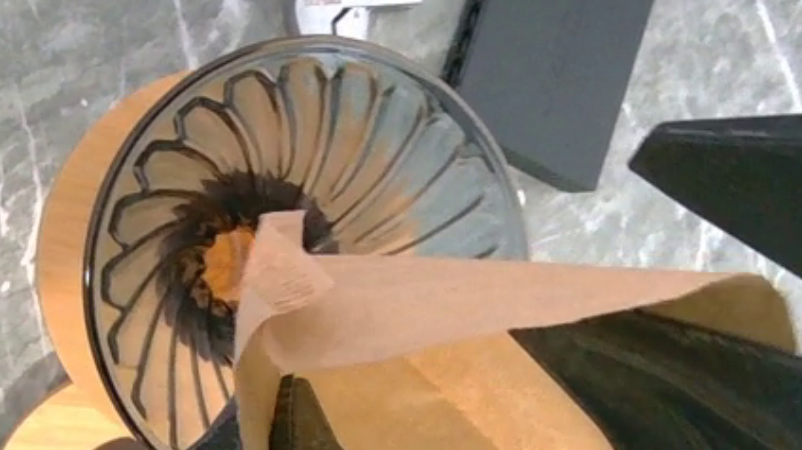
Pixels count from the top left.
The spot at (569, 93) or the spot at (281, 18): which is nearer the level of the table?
spot at (281, 18)
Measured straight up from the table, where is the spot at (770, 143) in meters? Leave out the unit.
0.273
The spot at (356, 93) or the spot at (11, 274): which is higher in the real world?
spot at (356, 93)
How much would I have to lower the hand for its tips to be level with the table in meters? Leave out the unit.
0.238
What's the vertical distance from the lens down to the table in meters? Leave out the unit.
0.376
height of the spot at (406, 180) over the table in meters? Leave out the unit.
0.185
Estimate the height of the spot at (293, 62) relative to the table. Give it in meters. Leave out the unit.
0.203
